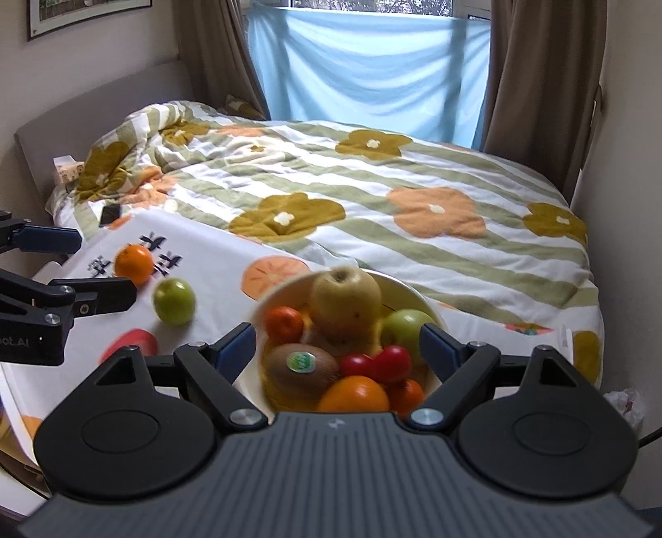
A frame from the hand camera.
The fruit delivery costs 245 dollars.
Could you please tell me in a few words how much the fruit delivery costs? 245 dollars
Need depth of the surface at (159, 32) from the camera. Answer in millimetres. About 1203 mm.
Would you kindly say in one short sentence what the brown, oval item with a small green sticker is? It appears to be a kiwi fruit.
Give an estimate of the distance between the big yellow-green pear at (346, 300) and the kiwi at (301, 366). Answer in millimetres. About 72 mm.
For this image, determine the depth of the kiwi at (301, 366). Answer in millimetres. About 240 mm.
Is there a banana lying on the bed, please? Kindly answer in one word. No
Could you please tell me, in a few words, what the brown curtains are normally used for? Covering a window
